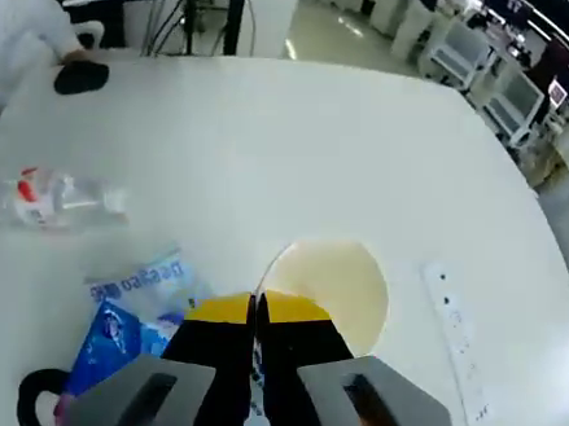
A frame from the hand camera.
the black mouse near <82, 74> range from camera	30 cm
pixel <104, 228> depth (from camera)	23 cm
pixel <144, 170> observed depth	28 cm
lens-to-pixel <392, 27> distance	297 cm
